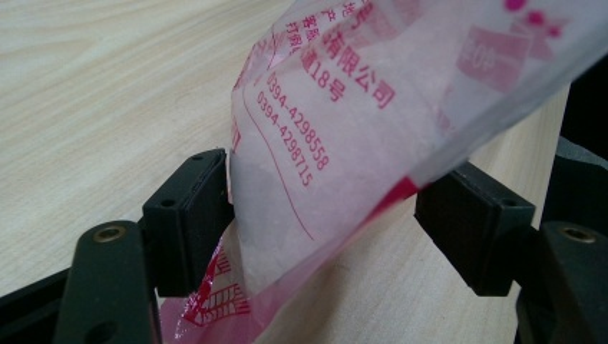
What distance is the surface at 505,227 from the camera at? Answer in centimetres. It's 6.2 cm away.
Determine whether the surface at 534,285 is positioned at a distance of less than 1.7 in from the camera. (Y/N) N
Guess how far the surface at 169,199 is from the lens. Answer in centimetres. Close to 6.7 cm.
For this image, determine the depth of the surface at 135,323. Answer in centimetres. Its depth is about 4.3 cm.
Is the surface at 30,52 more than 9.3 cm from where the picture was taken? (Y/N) Y
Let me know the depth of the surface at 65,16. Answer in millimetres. Roughly 166 mm from the viewpoint.
